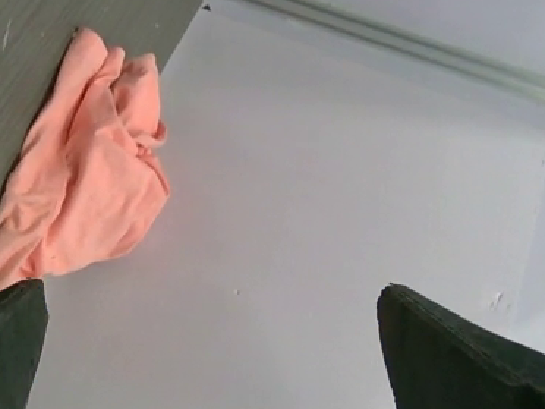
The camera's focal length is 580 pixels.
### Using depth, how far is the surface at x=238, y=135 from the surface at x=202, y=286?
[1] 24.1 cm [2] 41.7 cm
1

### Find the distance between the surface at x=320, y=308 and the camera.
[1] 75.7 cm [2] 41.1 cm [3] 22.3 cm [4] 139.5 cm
1

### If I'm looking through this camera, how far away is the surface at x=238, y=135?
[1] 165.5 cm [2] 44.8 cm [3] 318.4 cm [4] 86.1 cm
4

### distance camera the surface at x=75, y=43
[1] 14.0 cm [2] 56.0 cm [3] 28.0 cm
2

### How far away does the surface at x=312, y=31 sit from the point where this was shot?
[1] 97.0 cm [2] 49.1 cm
1

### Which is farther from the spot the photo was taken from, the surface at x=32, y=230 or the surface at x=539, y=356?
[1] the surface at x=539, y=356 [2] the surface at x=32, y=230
2

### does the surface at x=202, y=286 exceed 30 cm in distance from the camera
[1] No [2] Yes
2

